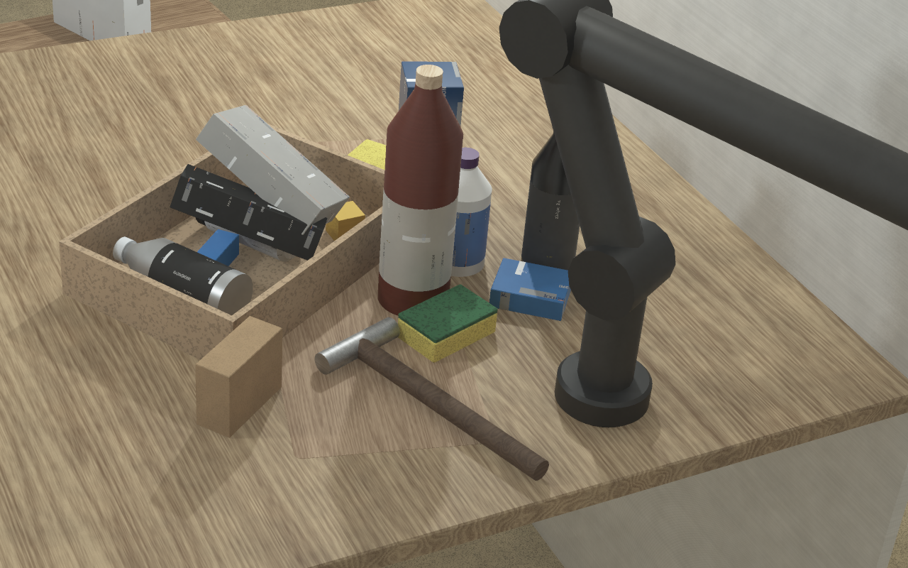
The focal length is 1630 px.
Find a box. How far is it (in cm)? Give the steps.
Position in the image: (271, 165)
Opposite edges: (212, 115), (331, 220)
Span in pixels = sqrt((331 - 212)^2 + (220 - 115)^2) = 159 px
Real span ≈ 19.1 cm
Depth = focal length * real span / span in pixels = 1630 * 19.1 / 159 = 195.8 cm
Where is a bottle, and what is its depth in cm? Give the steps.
Position in the image: (187, 272)
Opposite edges: (119, 239), (250, 300)
Span in pixels = sqrt((250 - 119)^2 + (300 - 239)^2) = 145 px
Real span ≈ 18.3 cm
Depth = focal length * real span / span in pixels = 1630 * 18.3 / 145 = 205.7 cm
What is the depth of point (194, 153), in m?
2.251
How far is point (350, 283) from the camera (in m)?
2.012
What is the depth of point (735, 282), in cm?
208.4
